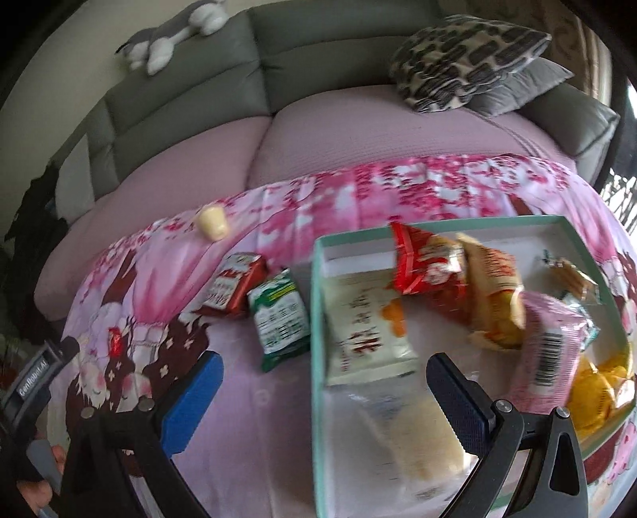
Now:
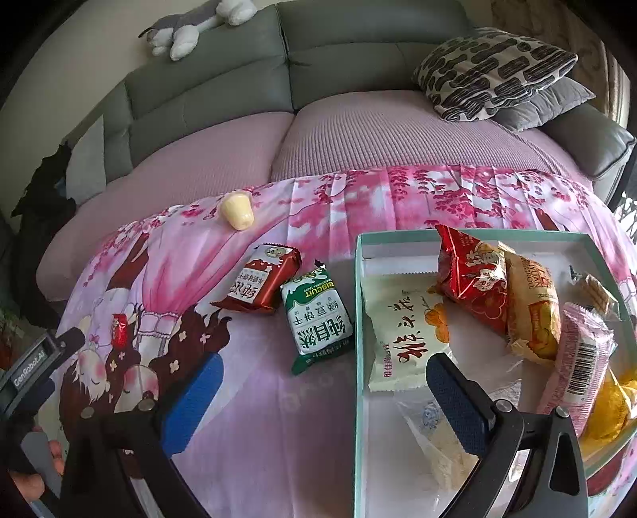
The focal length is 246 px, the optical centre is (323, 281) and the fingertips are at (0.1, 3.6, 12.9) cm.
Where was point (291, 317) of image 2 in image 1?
[257, 320]
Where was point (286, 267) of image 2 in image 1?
[254, 274]
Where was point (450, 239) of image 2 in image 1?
[402, 235]
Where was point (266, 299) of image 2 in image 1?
[237, 304]
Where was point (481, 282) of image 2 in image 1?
[431, 276]
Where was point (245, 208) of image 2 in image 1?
[219, 219]
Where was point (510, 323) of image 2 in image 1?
[473, 314]
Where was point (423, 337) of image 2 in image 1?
[379, 332]
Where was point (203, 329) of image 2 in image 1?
[187, 335]
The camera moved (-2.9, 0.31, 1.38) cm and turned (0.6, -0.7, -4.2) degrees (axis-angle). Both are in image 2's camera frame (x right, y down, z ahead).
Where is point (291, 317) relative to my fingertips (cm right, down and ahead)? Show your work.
Match in image 1: (257, 320)
Lens distortion: small
Without the rotation = (257, 320) rotated by (-0.6, 0.7, 4.2) degrees = (257, 318)
Parallax in x = 257 - 291 = -34 px
Pixels from centre = 257 - 323 = -66 px
Depth = (focal length * move right - pixels from centre * move ahead) / parallax = (246 * (-2.9) - (-66) * 1.38) / (-34) = (-713.4 - (-91.08)) / (-34) = -622.32 / (-34) = 18.3 cm
Right of the camera = (x - centre x) * depth / focal length = (291 - 323) * 18.3 / 246 = -2.4 cm
Down from the camera = (y - centre y) * depth / focal length = (317 - 281) * 18.3 / 246 = 2.7 cm
Offset = (right, down, depth) - fingertips = (-2.4, 2.7, 18.3) - (0.1, 3.6, 12.9) = (-2.5, -0.9, 5.4) cm
Between the fingers? no
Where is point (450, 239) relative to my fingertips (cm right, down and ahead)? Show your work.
Match in image 1: (402, 235)
Lens distortion: too large to triangulate
Depth ≈ 16.5 cm
Right of the camera ≈ 9.6 cm
Down from the camera ≈ -3.2 cm
Offset = (right, down, depth) - fingertips = (9.6, -3.2, 16.5) - (0.1, 3.6, 12.9) = (9.5, -6.8, 3.6) cm
Between the fingers? no
